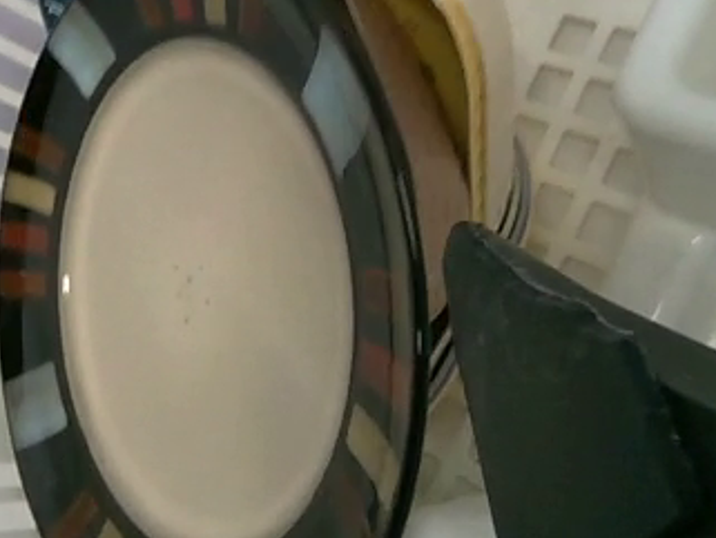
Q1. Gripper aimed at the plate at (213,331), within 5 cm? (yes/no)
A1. no

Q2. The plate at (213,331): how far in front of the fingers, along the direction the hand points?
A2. 0.042 m

